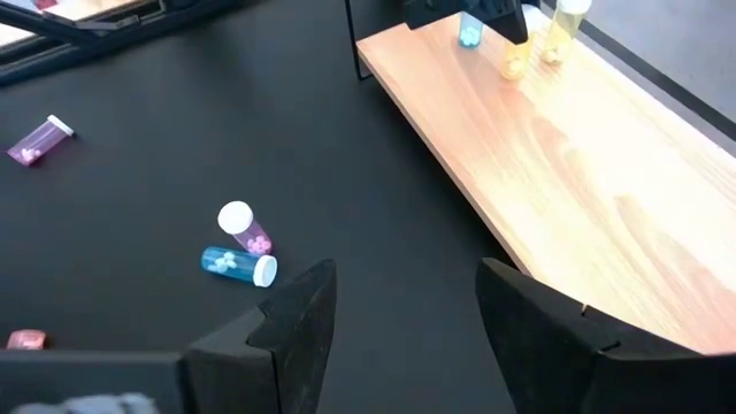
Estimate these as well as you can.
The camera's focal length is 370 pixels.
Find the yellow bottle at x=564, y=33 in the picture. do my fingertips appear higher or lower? lower
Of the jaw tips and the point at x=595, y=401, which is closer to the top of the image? the jaw tips
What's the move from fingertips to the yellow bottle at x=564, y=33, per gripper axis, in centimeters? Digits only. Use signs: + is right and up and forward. 16.9, 8.7, 28.2
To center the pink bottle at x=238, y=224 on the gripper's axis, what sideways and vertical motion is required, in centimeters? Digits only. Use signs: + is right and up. -11.3, -5.8
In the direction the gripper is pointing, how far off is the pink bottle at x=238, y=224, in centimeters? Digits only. 17.0
